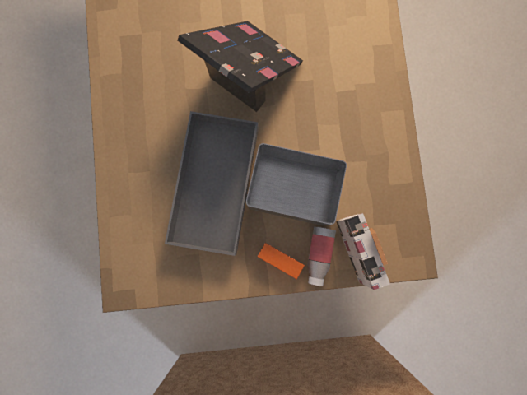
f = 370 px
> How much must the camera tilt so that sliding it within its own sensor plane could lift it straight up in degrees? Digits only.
84
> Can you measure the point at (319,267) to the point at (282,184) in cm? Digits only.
19.2
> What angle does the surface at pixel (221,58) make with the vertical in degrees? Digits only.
43
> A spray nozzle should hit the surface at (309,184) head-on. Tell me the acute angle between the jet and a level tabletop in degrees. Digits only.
90
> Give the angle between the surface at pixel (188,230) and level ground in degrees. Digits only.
0
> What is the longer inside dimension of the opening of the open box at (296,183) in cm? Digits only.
16.9
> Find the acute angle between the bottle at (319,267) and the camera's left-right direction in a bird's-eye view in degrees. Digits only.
79
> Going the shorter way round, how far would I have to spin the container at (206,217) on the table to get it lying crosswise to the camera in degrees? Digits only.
80
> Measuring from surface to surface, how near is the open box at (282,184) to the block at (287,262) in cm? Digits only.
6.1
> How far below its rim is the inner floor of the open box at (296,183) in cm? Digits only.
9.1
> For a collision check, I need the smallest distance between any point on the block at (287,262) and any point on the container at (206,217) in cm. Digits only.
4.4
